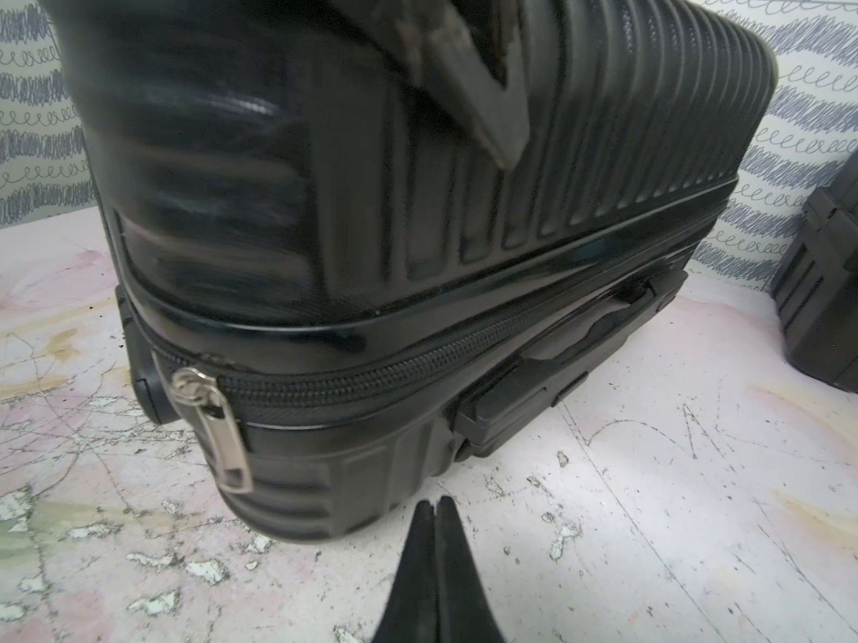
Which horizontal and vertical shift centers the end effector on the suitcase at x=411, y=197?
Left by 5 mm and up by 72 mm.

Does the TCP fall short of the suitcase at x=411, y=197 after 70 mm along its heading?
Nope.

